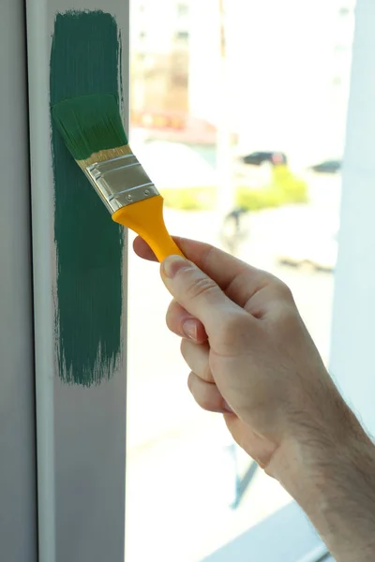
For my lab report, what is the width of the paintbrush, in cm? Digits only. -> 3.7
